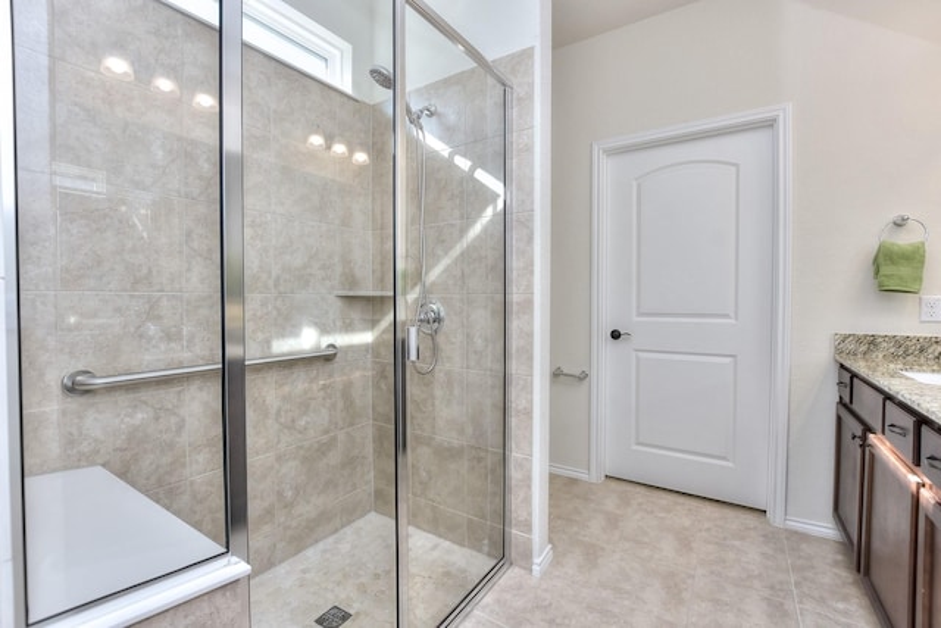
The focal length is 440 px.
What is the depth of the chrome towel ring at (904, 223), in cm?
192.2
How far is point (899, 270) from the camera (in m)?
1.86
